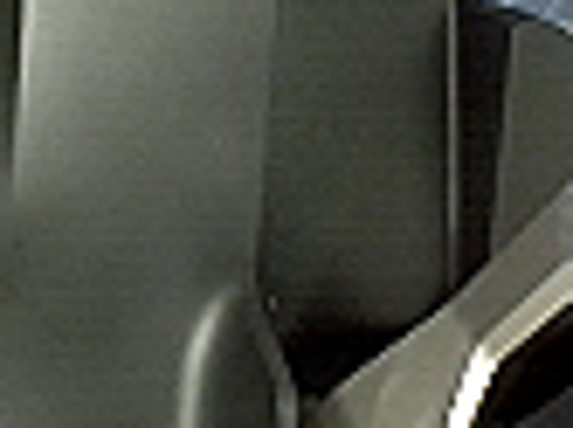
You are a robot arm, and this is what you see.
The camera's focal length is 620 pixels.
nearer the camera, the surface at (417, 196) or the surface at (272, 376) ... surface at (272, 376)
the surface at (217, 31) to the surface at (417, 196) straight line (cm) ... 19
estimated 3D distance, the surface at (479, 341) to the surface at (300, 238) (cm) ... 16
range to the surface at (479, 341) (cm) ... 25
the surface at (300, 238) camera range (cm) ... 38
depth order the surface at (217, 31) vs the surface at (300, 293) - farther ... surface at (300, 293)
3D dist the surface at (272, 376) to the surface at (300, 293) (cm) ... 9
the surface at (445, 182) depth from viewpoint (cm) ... 45
